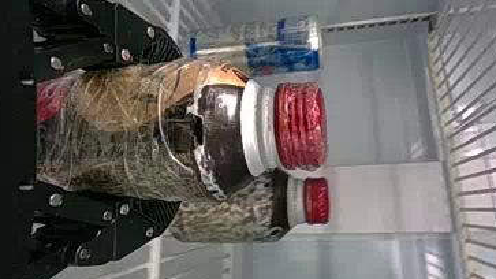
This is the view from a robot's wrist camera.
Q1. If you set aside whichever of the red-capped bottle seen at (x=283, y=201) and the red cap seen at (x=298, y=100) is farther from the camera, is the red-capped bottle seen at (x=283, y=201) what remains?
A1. no

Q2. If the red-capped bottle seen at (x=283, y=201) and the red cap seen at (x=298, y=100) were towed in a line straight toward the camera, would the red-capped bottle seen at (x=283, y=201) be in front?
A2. no

